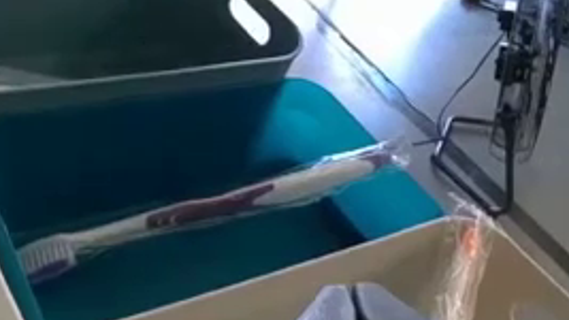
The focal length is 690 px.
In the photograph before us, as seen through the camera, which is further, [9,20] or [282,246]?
[9,20]

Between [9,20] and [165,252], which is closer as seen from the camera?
[165,252]

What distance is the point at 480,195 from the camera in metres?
1.94

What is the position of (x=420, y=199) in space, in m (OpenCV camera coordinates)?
(0.064, 0.019, 0.323)

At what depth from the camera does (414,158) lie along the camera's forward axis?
200.5 centimetres

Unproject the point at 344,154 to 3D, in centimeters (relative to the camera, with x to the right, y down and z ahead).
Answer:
(2.9, -0.2, 33.3)

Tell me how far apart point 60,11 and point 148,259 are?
18.3cm

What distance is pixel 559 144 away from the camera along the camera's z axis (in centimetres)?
234.6

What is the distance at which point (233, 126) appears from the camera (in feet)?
1.22

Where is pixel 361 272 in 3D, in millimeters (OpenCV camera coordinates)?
(30, 44, 270)

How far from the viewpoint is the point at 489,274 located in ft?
0.96

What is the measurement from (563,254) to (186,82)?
1.77m

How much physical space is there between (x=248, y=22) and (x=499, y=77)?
1.59 m

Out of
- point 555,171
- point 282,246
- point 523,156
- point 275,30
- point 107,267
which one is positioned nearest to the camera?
point 107,267

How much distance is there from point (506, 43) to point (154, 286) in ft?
5.63

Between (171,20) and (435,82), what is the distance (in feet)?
6.68

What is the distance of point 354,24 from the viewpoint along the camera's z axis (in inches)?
102.56

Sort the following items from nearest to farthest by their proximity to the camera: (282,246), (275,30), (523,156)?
(282,246) → (275,30) → (523,156)

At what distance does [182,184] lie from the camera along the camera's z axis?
0.37 m

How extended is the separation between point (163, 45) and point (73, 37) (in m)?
0.06

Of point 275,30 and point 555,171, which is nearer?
point 275,30

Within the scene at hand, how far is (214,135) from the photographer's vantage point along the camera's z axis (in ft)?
1.20

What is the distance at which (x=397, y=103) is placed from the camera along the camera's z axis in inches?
88.27
